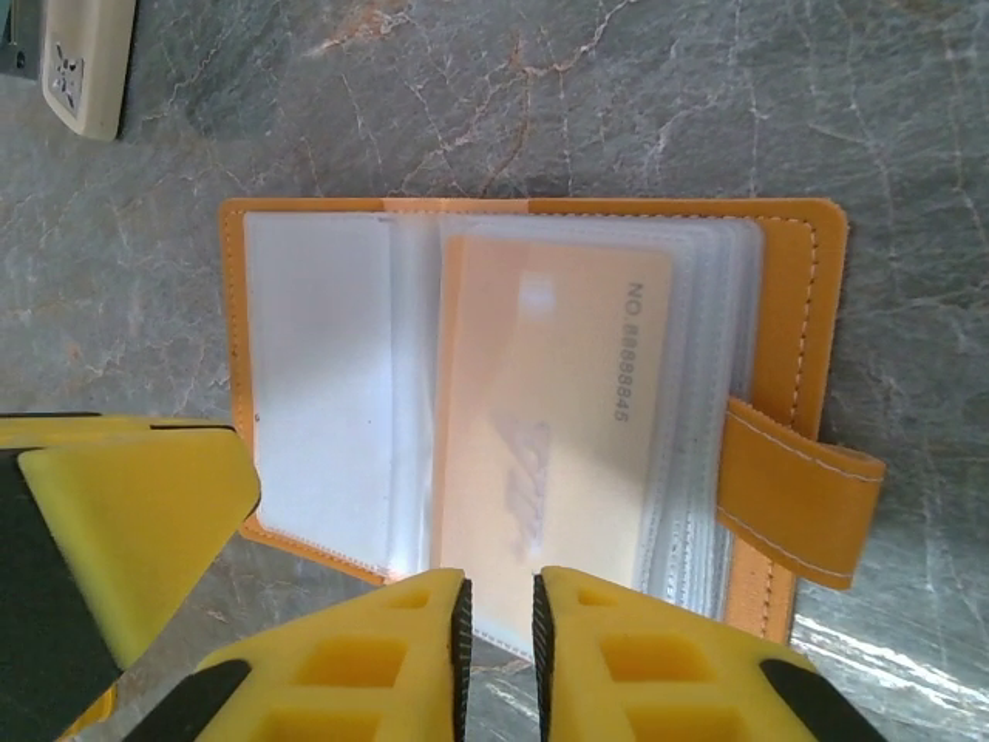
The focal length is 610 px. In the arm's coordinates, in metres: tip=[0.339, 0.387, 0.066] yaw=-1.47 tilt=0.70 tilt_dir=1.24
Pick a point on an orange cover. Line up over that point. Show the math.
Orange cover: pixel (804, 309)
Spot straight below the gripper: (597, 525)
Error right in the image: about 0.031 m
Error up in the image: about 0.042 m
Image right, in the arm's axes = (cos(yaw), sin(yaw)) = (cos(-1.47), sin(-1.47)) = (0.101, -0.995)
Image up, in the arm's axes = (-sin(yaw), cos(yaw)) = (0.995, 0.101)
Move = error right * image right + error up * image up = 0.031 * (0.101, -0.995) + 0.042 * (0.995, 0.101) = (0.045, -0.027) m
New position = tip + move = (0.339, 0.387) + (0.045, -0.027) = (0.384, 0.360) m
Length of the move = sqrt(0.045^2 + (-0.027)^2) = 0.052 m
Already lined up (within 0.02 m)? 0.052 >= 0.02, so no
